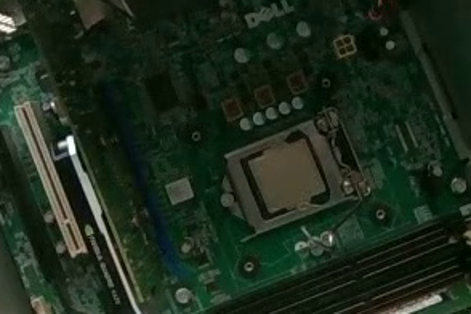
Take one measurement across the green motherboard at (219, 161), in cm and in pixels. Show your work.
True size ≈ 24.4 cm
Opposite edges: (7, 241), (429, 83)
Size in the image = √((429 − 7)² + (241 − 83)²) = 451 px
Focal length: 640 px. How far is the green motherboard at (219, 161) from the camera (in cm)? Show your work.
Distance = focal length × true size / size in the image = 640 × 24.4 / 451 = 34.6 cm
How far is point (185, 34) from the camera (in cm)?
34.6
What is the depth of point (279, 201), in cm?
33.4
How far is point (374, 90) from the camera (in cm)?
33.8
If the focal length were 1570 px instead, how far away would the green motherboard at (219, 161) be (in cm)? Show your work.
Distance = focal length × true size / size in the image = 1570 × 24.4 / 451 = 84.9 cm
